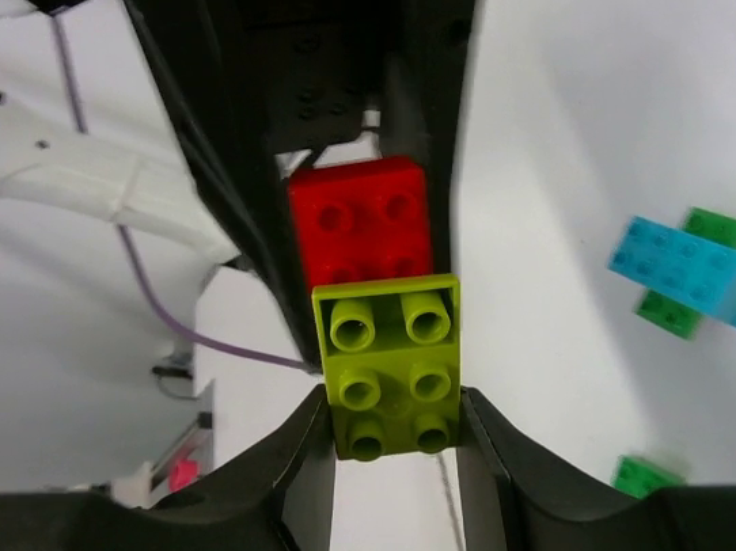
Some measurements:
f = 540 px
**Question:** What is the camera-frame offset (left/right, up/down, forward/back) of the green brick at pixel [390, 349] relative to the red lego at pixel [360, 213]?
**Answer:** Right: 0.8 centimetres / down: 3.3 centimetres / back: 1.2 centimetres.

**Question:** width of the green brick at pixel [390, 349] more than 2 centimetres?
**Answer:** Yes.

